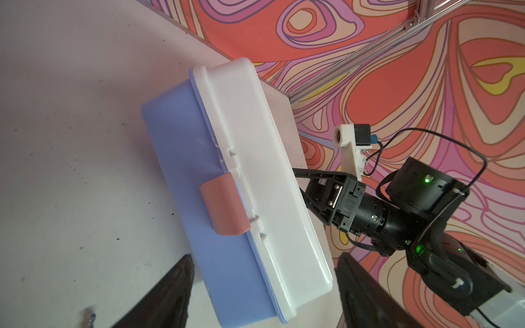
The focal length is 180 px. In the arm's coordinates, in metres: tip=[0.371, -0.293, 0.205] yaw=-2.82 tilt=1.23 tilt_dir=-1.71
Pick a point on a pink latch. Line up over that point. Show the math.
Pink latch: at (222, 208)
Spot straight below the gripper: (123, 274)
Gap right in the image ≈ 0.017 m
Gap up in the image ≈ 0.045 m
Image right, in the arm's axes = (cos(yaw), sin(yaw)) = (cos(-2.82), sin(-2.82)) = (-0.949, -0.316)
Image up, in the arm's axes = (-sin(yaw), cos(yaw)) = (0.316, -0.949)
Move = gap right * image right + gap up * image up = 0.017 * (-0.949, -0.316) + 0.045 * (0.316, -0.949) = (-0.002, -0.048) m
Target = tip + move = (0.371, -0.293) + (-0.002, -0.048) = (0.369, -0.341) m
Distance to move = sqrt((-0.002)^2 + (-0.048)^2) = 0.048 m
Lined up to begin with (within 0.02 m)? 0.048 >= 0.02, so no
